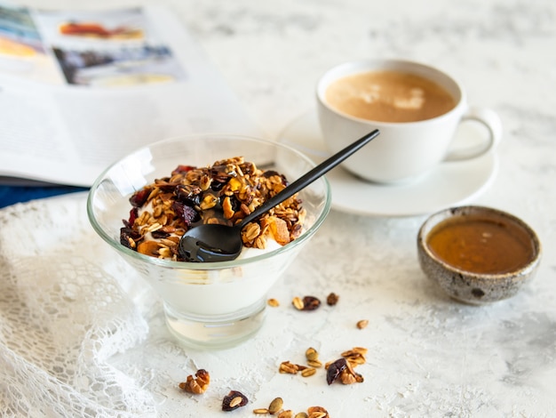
wondering how long the white coffee cup is
Approximately 4.7 in.

wondering how long the white saucer is
About 5.5 in.

how far apart the white saucer seen at x=393, y=196 and the black spoon seen at x=232, y=236
Looks like 6.3 in.

From the camera's point of view, which is nearer: the white saucer or the black spoon?
The black spoon, it seems.

